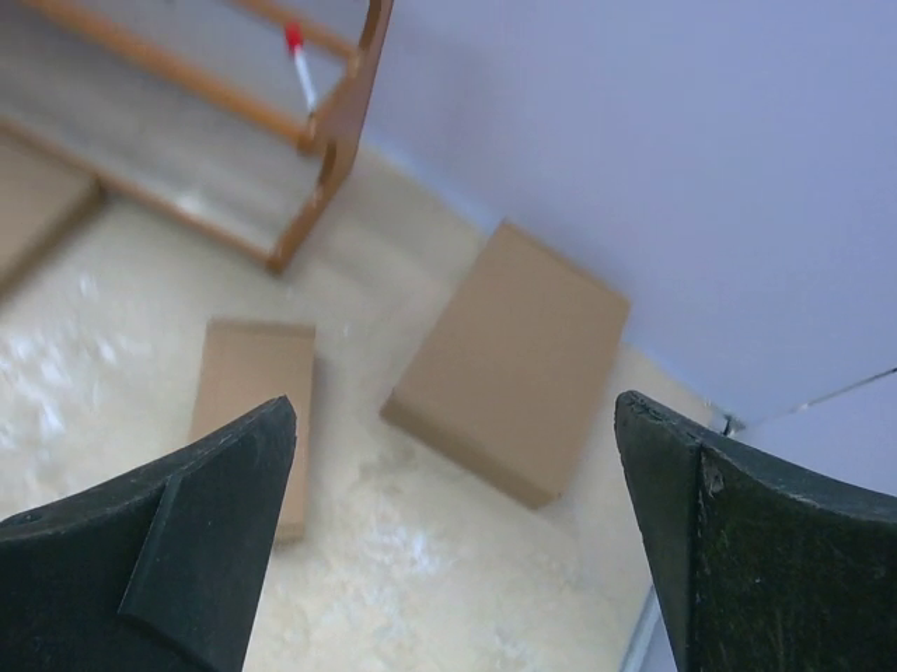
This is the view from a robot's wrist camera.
Width-wise, the box located at (502, 385) comes in at 7.2 inches.
The estimated depth of the box located at (502, 385) from the camera is 21.2 inches.
